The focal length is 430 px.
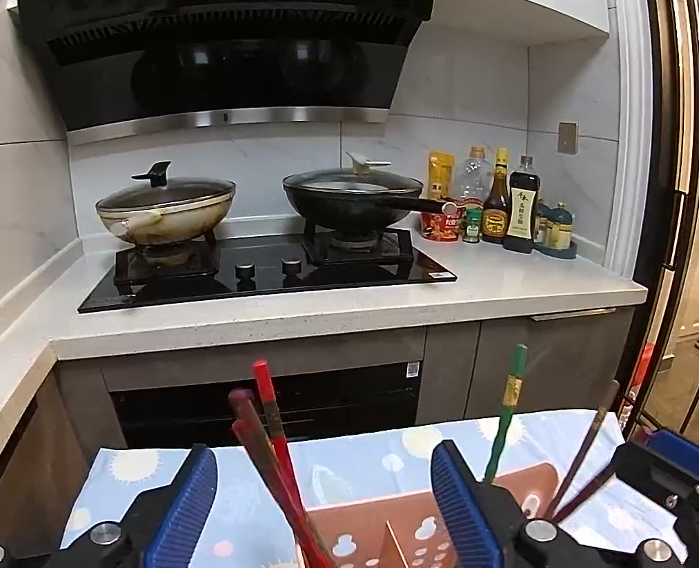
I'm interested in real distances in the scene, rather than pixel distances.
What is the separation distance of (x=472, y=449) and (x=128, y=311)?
613 millimetres

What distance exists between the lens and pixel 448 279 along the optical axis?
0.859 m

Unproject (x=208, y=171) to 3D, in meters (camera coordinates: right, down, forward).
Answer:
(-0.387, -0.323, 1.119)

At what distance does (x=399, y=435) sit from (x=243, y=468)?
0.187 metres

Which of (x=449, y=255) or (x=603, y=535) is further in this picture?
(x=449, y=255)

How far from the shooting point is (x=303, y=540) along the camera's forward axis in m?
0.201

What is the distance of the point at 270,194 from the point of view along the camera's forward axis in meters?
1.187

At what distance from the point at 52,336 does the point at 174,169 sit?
2.108ft

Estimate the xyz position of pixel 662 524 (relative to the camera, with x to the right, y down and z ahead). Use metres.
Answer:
(0.370, 0.257, 0.329)

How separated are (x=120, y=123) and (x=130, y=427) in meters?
0.773

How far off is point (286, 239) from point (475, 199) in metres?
0.576

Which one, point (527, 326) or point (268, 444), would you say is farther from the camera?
point (527, 326)

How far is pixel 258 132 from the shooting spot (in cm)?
112.1

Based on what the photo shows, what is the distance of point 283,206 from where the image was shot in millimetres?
1209

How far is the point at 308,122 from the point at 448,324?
713 mm

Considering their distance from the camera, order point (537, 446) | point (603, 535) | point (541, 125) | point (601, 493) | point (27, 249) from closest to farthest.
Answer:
point (603, 535) < point (601, 493) < point (537, 446) < point (27, 249) < point (541, 125)

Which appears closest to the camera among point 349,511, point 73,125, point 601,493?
point 349,511

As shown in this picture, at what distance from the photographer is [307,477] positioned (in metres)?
0.412

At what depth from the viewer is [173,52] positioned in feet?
2.782

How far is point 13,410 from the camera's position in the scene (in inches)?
16.75

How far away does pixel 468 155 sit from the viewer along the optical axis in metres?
1.304

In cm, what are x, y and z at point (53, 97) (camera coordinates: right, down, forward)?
(-75.6, -52.3, 84.1)
